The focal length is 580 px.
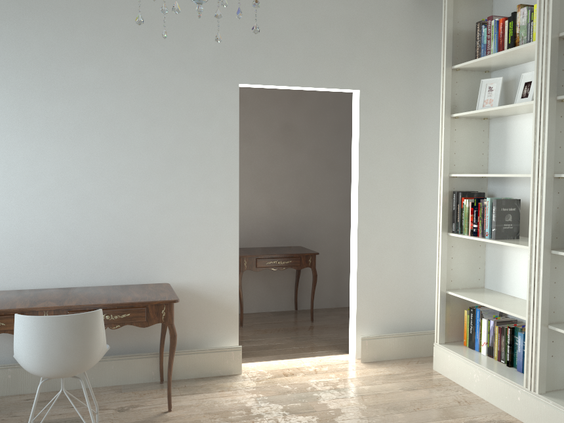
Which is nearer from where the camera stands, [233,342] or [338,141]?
[233,342]

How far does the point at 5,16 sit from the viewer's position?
11.6 ft

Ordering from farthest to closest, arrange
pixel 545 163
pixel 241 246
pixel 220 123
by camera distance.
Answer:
pixel 241 246, pixel 220 123, pixel 545 163

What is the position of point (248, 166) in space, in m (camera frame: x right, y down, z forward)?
(-0.33, -0.44, 5.71)

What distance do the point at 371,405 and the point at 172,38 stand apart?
265 centimetres

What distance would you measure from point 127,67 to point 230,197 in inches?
42.7

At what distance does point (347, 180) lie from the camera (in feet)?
19.8

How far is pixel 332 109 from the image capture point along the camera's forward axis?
5.94 m

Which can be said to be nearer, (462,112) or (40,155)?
(40,155)

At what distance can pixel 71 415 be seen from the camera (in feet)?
10.8

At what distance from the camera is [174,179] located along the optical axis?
154 inches

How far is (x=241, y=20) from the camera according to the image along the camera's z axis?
397 cm

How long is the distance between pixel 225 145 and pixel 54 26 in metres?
1.31

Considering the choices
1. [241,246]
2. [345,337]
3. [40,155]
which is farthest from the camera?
[241,246]

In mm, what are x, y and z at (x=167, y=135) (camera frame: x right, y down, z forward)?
(-763, -507, 3868)

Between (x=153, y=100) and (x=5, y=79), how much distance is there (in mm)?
895

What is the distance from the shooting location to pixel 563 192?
3.17 metres

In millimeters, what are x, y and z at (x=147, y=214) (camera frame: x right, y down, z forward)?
(-897, 22, 3860)

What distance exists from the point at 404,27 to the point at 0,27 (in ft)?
9.05

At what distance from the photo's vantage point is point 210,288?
158 inches

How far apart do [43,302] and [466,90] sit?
306 centimetres

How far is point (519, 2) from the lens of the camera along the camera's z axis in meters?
3.83

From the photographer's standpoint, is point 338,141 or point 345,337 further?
point 338,141
